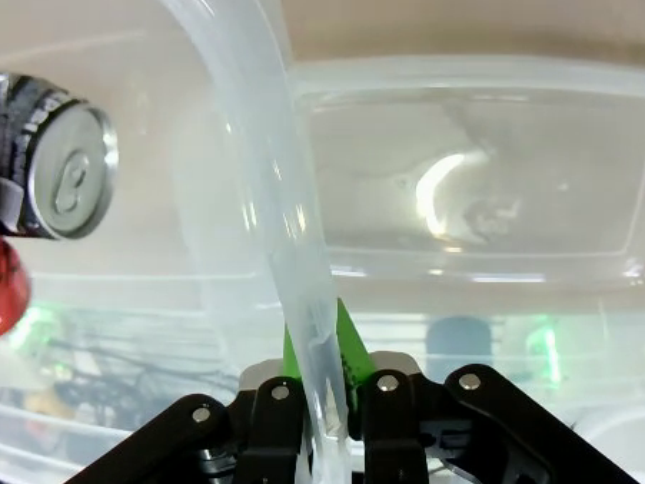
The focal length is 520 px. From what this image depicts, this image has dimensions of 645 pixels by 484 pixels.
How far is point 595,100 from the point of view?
281mm

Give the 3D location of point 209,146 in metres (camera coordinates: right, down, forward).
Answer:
(-0.072, -0.060, 0.319)

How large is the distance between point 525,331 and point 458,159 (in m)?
0.163

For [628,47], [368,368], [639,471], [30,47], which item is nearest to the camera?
[368,368]

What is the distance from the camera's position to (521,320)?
388 mm

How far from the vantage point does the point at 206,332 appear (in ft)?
1.407

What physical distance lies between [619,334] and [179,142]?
377mm

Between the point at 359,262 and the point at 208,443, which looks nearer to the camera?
the point at 208,443

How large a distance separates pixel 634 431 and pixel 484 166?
29.5 centimetres

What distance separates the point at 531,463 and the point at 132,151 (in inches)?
12.31

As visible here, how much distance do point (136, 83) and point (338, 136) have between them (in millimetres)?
133

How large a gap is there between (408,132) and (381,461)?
254 mm

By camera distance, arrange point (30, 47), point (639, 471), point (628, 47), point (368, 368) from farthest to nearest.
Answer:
point (639, 471) → point (30, 47) → point (628, 47) → point (368, 368)

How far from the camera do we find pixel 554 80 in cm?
28.0

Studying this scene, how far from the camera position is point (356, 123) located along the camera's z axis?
0.317 metres

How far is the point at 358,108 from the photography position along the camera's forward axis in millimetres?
311

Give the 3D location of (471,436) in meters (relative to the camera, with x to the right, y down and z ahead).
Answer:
(0.032, 0.042, 0.104)

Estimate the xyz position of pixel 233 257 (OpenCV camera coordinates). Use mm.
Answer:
(-64, 11, 372)

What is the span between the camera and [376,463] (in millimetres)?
89

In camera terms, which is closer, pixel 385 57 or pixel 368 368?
pixel 368 368

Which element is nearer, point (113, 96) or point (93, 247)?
point (113, 96)

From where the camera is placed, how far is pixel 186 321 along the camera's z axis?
16.73 inches

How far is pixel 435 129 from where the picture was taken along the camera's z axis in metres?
0.311
